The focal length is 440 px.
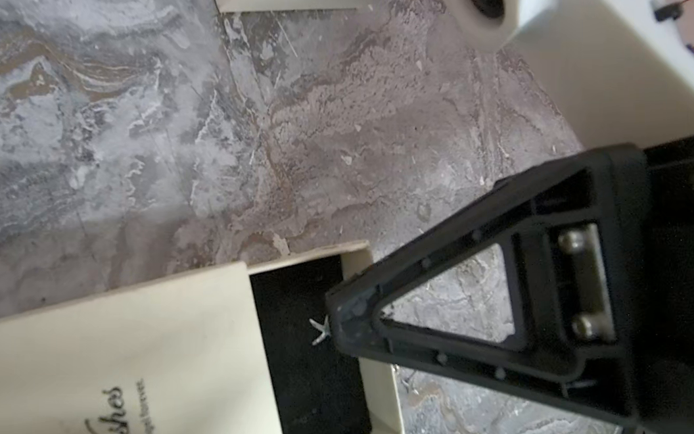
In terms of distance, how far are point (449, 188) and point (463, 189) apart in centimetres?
1.5

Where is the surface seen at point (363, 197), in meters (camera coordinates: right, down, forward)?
(0.007, -0.008, 0.217)

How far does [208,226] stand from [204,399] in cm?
6.3

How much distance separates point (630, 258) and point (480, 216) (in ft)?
0.114

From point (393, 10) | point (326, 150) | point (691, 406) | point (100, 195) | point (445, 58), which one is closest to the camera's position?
point (691, 406)

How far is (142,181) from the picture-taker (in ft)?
0.458

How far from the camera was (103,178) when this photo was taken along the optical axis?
131 mm

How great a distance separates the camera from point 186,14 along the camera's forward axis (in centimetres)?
16.1

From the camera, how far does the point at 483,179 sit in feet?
1.004

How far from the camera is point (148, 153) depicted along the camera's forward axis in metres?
0.142

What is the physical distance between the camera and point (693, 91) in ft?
0.386

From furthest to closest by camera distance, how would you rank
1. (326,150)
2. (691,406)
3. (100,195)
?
(326,150) > (100,195) > (691,406)

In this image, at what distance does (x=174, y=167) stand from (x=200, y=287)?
2.15 inches

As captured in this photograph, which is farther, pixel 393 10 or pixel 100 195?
pixel 393 10

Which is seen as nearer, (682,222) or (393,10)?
(682,222)

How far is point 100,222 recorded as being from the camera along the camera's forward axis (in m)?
0.128

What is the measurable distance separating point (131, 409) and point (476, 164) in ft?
0.843

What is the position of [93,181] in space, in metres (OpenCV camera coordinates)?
(-0.078, -0.010, 0.128)

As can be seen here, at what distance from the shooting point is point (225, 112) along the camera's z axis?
0.167 m

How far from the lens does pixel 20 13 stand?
0.121m

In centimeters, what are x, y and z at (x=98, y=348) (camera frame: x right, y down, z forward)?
(-5.5, 2.7, 9.2)

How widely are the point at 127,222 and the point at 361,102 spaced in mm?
132

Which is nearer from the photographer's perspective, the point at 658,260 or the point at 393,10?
the point at 658,260
